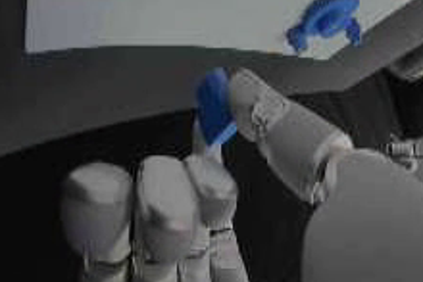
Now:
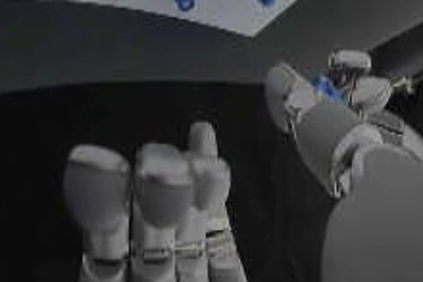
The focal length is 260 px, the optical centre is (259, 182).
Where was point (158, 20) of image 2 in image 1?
[260, 56]
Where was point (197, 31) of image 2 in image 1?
[288, 61]
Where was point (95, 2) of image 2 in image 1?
[221, 47]
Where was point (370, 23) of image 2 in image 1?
[414, 35]
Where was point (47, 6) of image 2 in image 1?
[176, 51]
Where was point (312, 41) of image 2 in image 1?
[365, 54]
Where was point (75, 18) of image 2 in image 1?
[196, 59]
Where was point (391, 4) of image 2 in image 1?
out of view
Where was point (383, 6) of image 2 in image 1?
out of view
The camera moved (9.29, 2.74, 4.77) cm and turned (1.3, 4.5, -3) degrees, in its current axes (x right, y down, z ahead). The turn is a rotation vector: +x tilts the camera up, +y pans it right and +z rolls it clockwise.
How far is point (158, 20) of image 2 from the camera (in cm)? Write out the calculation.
Same point in image 1: (260, 56)
Lens distortion: too large to triangulate
Depth ≈ 24.9 cm
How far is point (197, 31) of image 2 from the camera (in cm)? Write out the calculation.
Same point in image 1: (288, 61)
Lens distortion: too large to triangulate
Depth ≈ 30.5 cm
